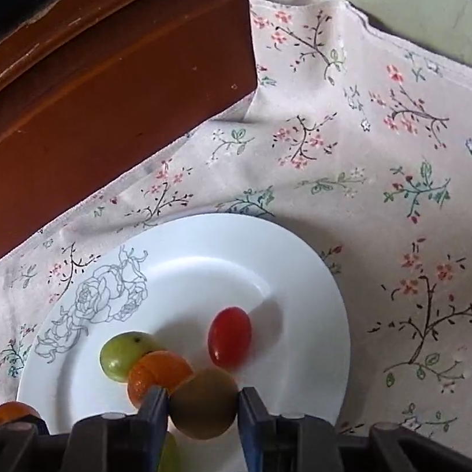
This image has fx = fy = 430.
What width must the gripper clear to close on the brown fruit at pixel (x=204, y=401)? 0.025 m
Of the brown fruit at pixel (x=204, y=401) and the white plate, which is a longer way from the camera? the white plate
